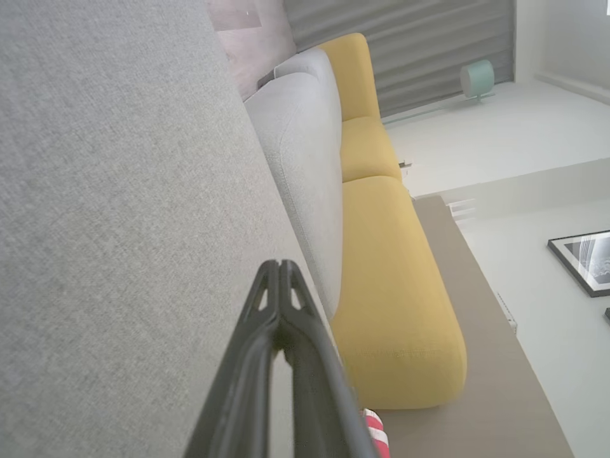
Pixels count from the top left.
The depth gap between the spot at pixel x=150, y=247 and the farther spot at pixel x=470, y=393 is 84 cm.
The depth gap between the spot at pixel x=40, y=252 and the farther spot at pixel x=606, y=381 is 102 cm.
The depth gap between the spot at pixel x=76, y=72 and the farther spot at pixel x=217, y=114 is 14 cm.
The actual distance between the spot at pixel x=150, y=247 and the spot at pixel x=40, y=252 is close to 6 cm.
